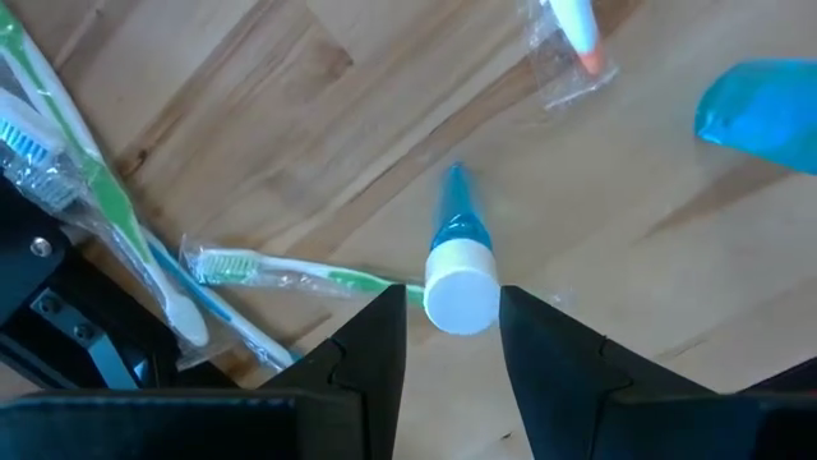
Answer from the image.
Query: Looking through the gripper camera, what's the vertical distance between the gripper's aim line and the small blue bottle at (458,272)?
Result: Up: 9 mm.
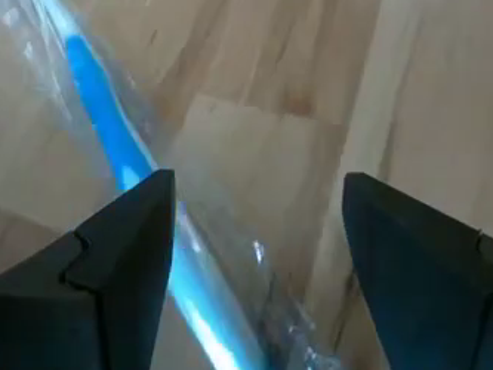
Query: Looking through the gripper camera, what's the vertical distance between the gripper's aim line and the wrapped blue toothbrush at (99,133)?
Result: Up: 6 mm.
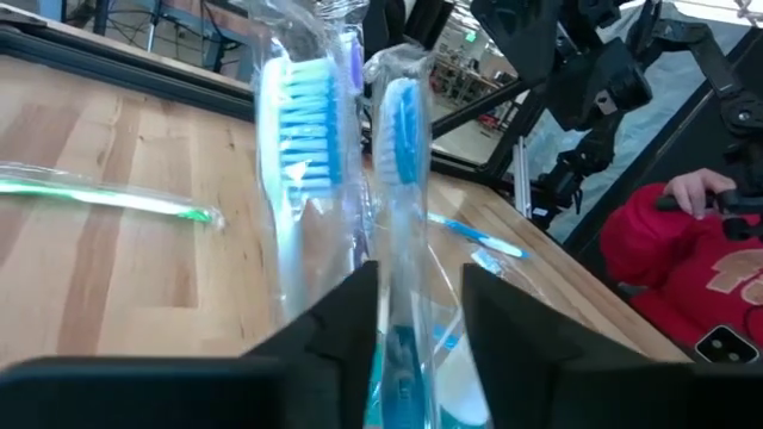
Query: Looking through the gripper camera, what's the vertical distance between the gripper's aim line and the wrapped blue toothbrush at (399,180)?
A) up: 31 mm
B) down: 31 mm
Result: A
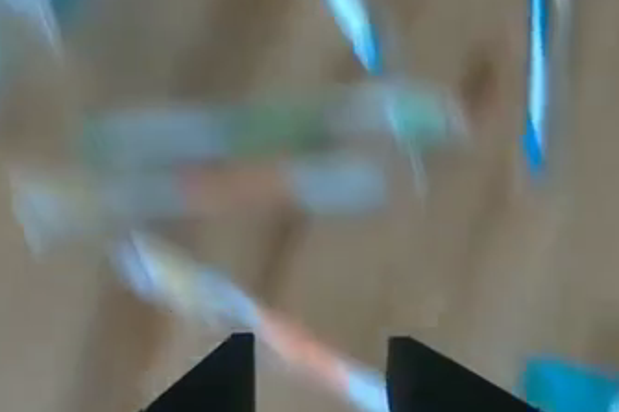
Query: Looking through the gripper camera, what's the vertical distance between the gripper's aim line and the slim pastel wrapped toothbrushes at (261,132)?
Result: Up: 15 mm.
